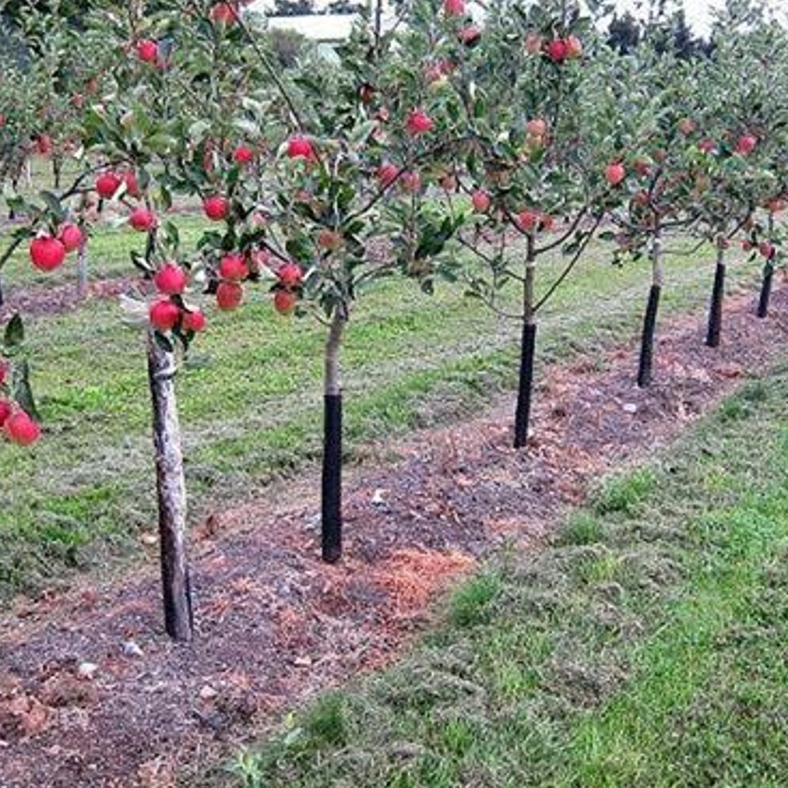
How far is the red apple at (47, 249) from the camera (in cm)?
342.6
